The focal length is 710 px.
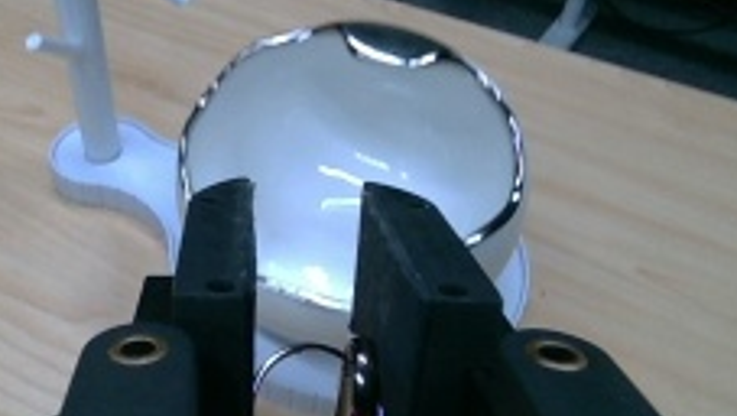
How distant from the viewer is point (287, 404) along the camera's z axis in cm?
28.9

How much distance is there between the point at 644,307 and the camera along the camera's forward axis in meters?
0.351

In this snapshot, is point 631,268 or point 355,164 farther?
point 631,268

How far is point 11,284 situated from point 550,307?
0.836 ft

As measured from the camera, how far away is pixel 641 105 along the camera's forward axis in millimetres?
465

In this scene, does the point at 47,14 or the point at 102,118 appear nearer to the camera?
the point at 102,118

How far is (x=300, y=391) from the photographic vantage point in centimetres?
28.3

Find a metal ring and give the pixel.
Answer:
[310,391]

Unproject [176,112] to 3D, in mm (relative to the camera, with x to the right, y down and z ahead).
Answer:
(-117, -59, 420)

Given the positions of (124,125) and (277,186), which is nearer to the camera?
(277,186)

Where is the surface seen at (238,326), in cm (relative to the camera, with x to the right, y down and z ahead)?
(-1.4, 1.3, 7.6)

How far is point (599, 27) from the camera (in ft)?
5.771

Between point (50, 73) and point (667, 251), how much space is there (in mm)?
374

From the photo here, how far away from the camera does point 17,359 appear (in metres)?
0.289

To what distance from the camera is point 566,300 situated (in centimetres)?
34.9

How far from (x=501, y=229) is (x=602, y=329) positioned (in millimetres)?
116

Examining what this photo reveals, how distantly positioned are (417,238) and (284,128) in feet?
0.757

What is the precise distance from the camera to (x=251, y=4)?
51.1 centimetres
